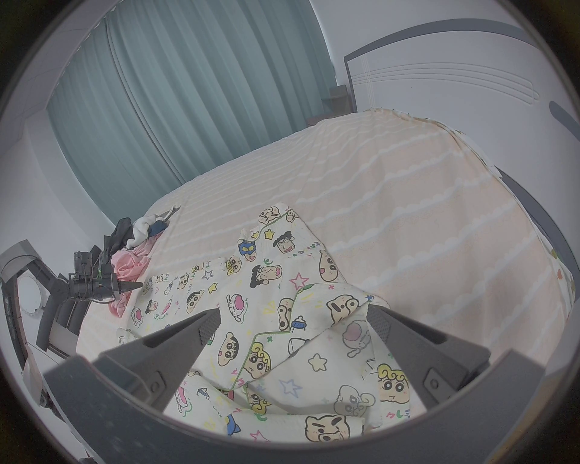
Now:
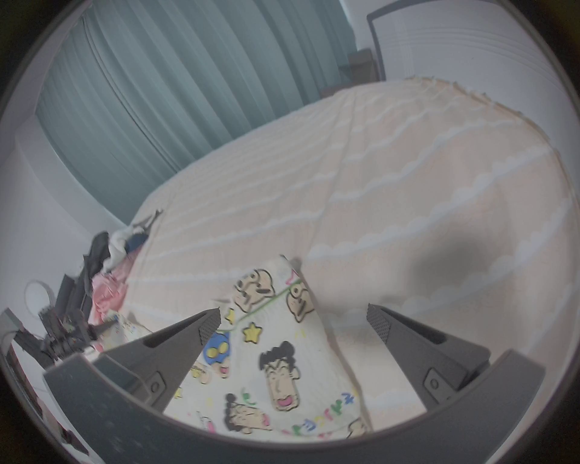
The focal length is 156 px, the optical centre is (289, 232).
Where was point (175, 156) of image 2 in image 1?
[181, 169]
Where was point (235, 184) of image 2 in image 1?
[246, 183]
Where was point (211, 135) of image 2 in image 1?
[214, 153]
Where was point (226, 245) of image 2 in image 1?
[247, 210]
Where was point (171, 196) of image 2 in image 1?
[185, 197]
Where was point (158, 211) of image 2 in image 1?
[175, 208]
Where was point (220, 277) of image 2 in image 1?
[245, 224]
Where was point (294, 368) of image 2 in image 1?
[291, 237]
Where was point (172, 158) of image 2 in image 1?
[179, 170]
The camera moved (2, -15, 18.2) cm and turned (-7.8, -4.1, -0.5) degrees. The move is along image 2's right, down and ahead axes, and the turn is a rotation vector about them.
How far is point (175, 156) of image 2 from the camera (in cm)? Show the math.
Same point in image 1: (181, 169)
Lens distortion: too large to triangulate
Depth ≈ 113.5 cm
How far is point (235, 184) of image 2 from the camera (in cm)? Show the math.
Same point in image 1: (246, 183)
Lens distortion: small
With the camera's turn undone = (246, 183) rotated by (7.8, 4.1, 0.5) degrees = (256, 159)
Parallax in y = 159 - 184 = -25 px
Pixels from centre = 159 - 232 = -73 px
Depth = (focal length · move down - pixels from centre · move ahead) / parallax = (156 · (-15) - (-73) · 18.2) / (-25) = (-2340 - (-1328.6)) / (-25) = -1011.4 / (-25) = 40.5 cm
